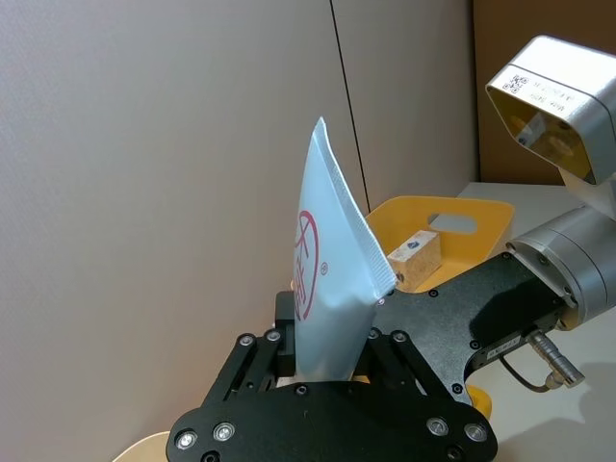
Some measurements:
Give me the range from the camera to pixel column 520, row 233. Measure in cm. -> 67.5 centimetres
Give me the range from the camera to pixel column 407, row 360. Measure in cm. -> 14.2 centimetres
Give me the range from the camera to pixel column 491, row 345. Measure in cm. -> 18.9 centimetres
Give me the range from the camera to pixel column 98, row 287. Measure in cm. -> 32.4 centimetres
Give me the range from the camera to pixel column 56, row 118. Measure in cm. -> 28.4 centimetres
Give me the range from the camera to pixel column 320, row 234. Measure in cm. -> 10.7 centimetres
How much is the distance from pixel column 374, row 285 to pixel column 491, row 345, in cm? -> 12.9 centimetres
